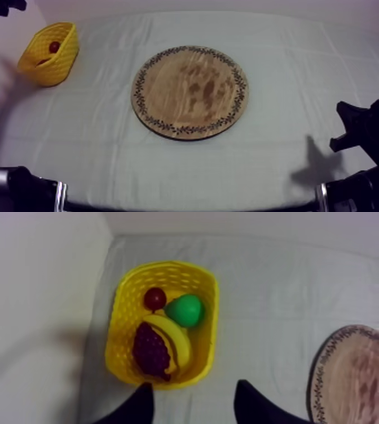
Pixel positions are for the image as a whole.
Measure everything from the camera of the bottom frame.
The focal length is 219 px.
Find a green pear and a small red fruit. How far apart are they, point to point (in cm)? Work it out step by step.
Green pear: at (185, 311), depth: about 41.3 cm
Small red fruit: at (154, 299), depth: about 43.9 cm
Difference across the image: about 6.7 cm
Depth difference = 43.9 - 41.3 = 2.6 cm
Straight-line distance = sqrt(difference across the image^2 + depth difference^2) = sqrt(6.7^2 + 2.6^2) = 7.2 cm
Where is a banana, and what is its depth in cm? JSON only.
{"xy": [177, 341], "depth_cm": 41.2}
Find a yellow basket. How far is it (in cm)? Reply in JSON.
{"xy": [211, 333], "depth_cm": 37.7}
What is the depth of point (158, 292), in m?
0.44
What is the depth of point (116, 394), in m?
0.45
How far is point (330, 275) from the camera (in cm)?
47.3
